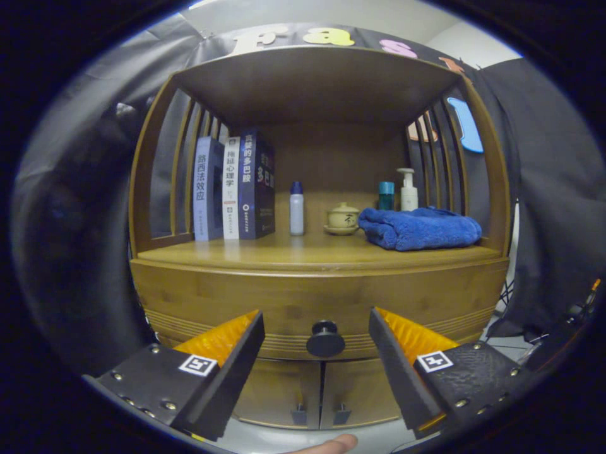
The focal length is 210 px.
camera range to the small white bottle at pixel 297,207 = 47.0 cm
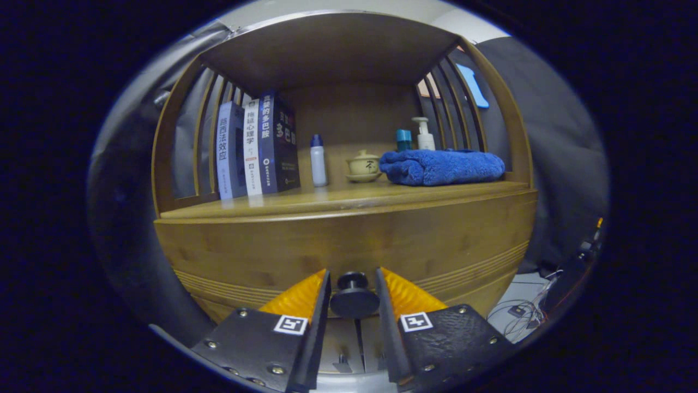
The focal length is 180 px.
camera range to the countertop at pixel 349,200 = 15.5 cm
